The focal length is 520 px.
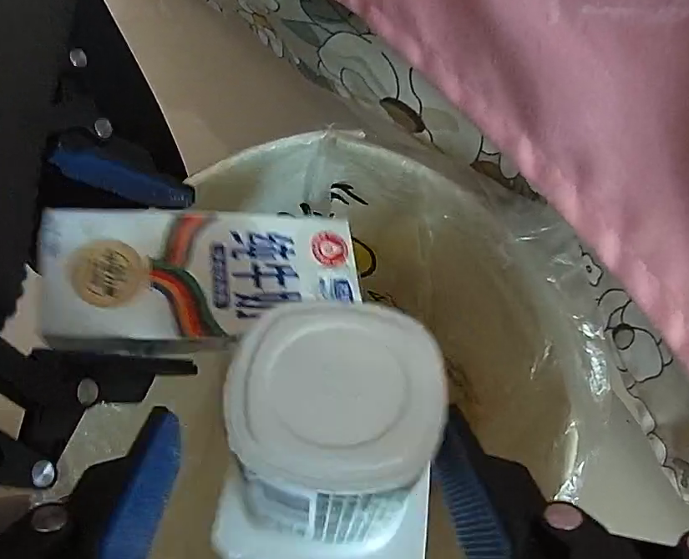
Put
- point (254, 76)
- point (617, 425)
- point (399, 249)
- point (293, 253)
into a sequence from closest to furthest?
point (293, 253) → point (399, 249) → point (617, 425) → point (254, 76)

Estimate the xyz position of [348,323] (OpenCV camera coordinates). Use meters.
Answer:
(0.001, 0.010, 0.115)

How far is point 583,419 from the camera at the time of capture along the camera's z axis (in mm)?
184

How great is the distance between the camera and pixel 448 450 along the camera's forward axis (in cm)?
11.0

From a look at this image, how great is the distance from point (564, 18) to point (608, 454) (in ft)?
1.748

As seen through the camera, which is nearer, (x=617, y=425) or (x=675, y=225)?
(x=675, y=225)

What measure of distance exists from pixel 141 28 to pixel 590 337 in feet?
2.594

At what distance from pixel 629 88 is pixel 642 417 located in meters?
0.183

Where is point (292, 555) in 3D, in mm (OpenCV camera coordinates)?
(-13, 75, 124)

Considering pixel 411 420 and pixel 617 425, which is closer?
pixel 411 420

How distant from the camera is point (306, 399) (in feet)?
0.356

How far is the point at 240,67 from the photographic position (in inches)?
25.49

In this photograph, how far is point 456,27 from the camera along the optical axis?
10.2 cm

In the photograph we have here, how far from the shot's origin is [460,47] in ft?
0.347

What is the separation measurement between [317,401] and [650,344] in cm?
15.0

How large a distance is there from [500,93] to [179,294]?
0.107 m

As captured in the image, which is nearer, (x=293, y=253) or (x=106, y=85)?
(x=293, y=253)

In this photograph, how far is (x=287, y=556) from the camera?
124mm

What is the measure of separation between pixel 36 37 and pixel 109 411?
24.4 cm

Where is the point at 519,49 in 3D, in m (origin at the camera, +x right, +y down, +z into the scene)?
(0.036, -0.046, 0.091)

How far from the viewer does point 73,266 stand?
140 mm

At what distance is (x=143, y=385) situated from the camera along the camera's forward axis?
6.11 inches

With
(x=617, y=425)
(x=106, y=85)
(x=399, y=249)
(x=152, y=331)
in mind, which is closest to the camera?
(x=152, y=331)
